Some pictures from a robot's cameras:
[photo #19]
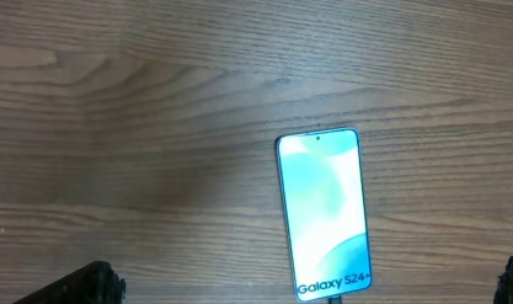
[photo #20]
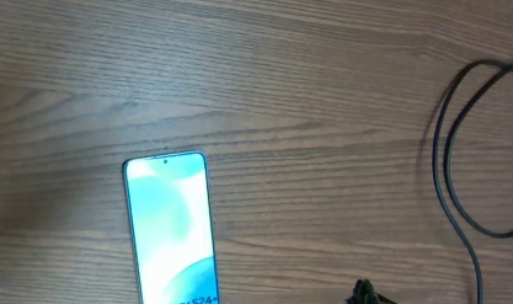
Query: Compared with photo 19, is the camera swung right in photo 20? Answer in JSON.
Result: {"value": "yes"}
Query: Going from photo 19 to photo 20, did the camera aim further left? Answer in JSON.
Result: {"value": "no"}
